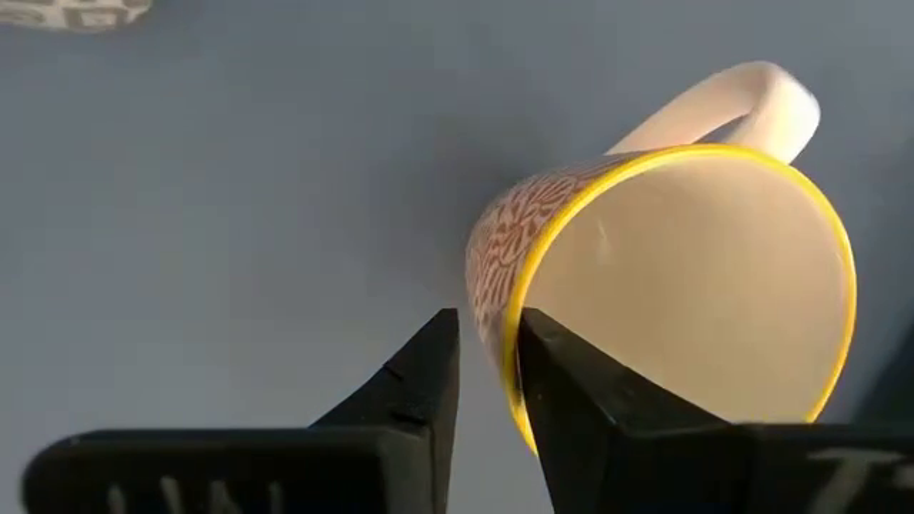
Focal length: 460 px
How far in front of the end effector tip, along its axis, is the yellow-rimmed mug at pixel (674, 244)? Around 5.2 centimetres to go.
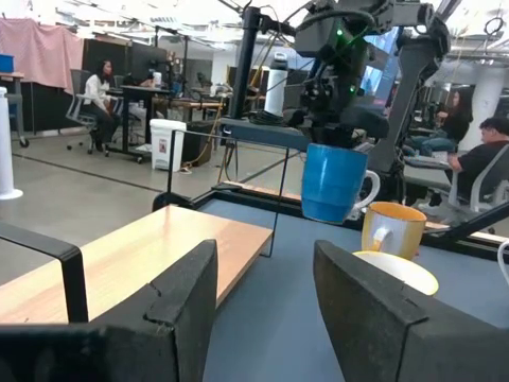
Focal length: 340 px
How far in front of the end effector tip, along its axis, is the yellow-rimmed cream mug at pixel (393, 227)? Around 33.8 centimetres to go.
